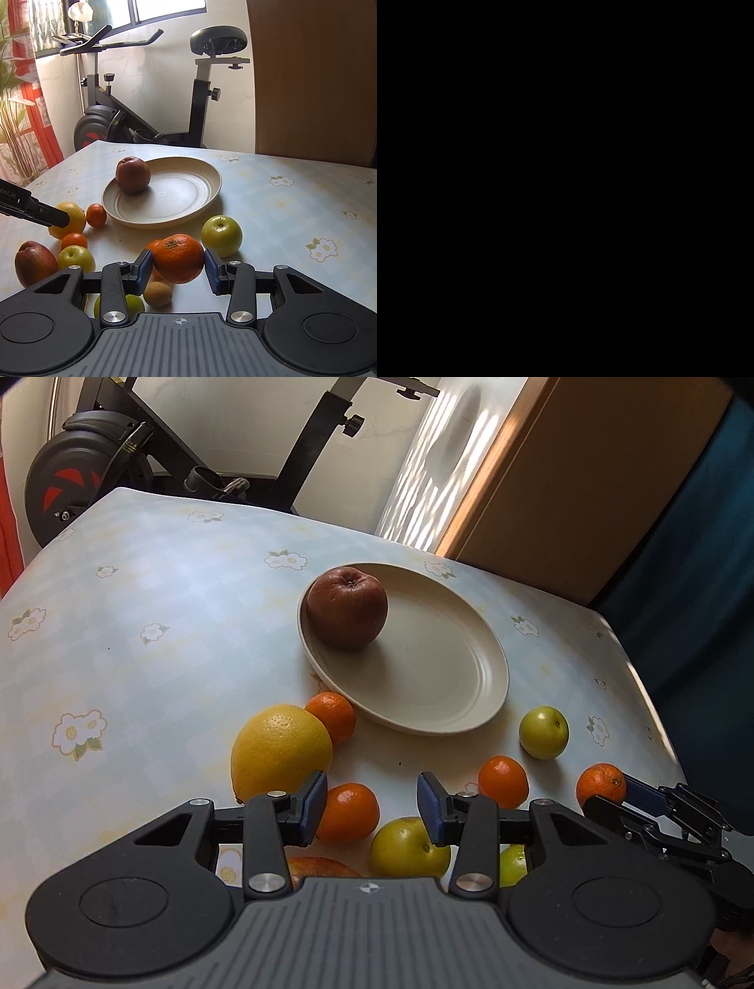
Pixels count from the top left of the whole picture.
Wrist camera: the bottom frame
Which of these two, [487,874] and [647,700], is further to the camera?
[647,700]

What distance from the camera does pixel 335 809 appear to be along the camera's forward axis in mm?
187

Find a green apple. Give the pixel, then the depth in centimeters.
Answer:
[407, 848], 17.4 centimeters

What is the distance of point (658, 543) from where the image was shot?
1.461 feet

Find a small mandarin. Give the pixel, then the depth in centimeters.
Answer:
(349,813), 18.7 centimeters

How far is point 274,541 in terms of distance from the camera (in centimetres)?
36.4

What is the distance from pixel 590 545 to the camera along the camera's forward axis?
0.482 meters

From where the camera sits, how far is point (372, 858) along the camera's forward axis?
0.605 feet

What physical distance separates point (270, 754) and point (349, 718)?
0.068 metres

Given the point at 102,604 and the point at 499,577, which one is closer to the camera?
the point at 102,604

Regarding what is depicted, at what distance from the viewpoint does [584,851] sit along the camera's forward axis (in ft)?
0.206

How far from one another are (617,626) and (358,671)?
0.610 meters

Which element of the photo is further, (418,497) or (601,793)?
(418,497)

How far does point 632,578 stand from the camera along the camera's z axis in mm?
521

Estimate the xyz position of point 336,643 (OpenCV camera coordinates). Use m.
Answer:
(-0.030, -0.040, 0.273)

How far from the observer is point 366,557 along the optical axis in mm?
401

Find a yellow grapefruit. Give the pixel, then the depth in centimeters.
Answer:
(281, 749), 17.3 centimeters

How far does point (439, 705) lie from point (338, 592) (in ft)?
0.410

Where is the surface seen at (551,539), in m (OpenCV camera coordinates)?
(0.284, -0.250, 0.478)

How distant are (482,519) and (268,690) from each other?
40.9cm
